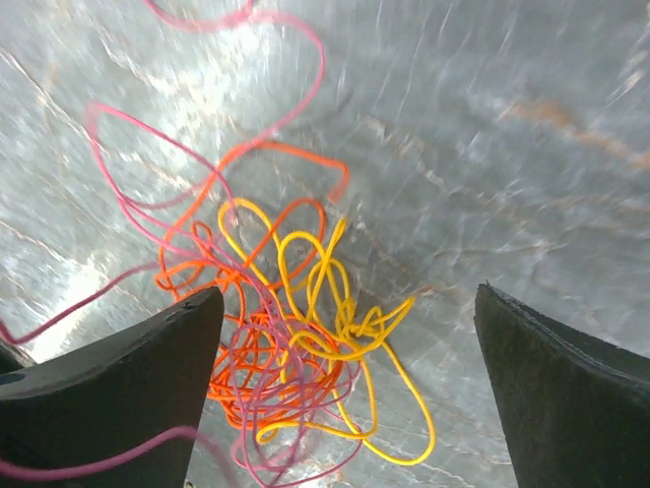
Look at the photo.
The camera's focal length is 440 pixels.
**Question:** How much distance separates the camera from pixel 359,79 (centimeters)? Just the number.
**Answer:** 17.8

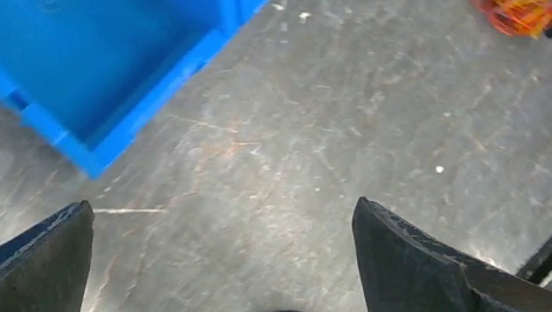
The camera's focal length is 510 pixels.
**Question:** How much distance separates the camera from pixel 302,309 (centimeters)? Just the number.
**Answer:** 46.4

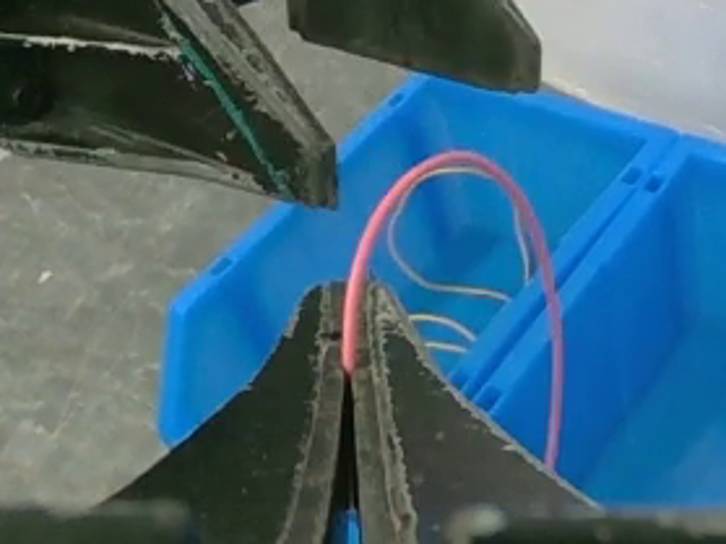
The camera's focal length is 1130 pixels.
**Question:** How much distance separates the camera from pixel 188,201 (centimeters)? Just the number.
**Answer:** 75.6

